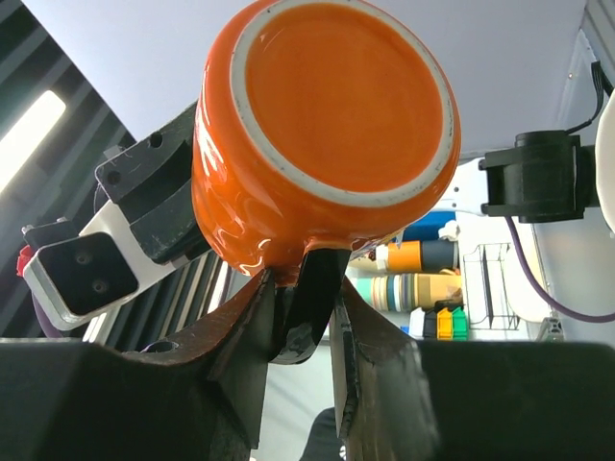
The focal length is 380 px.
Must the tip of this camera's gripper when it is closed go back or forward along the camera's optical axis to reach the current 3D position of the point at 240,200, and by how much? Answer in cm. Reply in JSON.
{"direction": "back", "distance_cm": 4.2}

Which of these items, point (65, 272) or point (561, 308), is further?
point (561, 308)

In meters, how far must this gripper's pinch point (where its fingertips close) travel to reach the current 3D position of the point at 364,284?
2.820

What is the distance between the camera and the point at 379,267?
116.91 inches

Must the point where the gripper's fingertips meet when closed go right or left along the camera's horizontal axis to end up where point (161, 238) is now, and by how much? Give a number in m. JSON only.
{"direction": "left", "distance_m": 0.075}

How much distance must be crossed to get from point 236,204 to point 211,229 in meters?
0.035

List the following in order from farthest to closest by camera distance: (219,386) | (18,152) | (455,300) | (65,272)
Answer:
(455,300)
(18,152)
(65,272)
(219,386)

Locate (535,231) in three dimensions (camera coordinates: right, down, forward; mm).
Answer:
(528, 8, 894)

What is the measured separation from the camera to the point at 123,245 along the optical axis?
0.699ft

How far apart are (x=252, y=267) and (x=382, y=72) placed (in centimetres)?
7.9

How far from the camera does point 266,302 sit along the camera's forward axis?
0.380 ft

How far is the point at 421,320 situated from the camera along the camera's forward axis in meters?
2.448

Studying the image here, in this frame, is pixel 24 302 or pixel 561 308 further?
pixel 24 302

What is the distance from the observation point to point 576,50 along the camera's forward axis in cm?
55.5

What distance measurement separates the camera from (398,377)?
38mm

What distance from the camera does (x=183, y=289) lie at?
2586 mm

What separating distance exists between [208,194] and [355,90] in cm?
5.7

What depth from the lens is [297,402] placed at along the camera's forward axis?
111.31 inches

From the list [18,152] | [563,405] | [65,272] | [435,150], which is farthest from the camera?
[18,152]

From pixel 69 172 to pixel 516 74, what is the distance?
7.621ft

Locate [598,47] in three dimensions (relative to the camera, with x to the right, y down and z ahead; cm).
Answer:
(36.4, -23.3, 48.0)

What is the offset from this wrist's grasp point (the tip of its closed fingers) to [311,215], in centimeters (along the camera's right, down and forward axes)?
(0.5, -2.2, -5.0)

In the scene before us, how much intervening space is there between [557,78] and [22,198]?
224.0cm

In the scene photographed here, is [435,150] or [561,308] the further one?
[561,308]

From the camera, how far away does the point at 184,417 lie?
5.6cm

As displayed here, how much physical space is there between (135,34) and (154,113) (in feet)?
0.629

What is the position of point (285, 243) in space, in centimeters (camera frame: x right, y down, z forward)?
(-0.9, 0.4, 11.1)
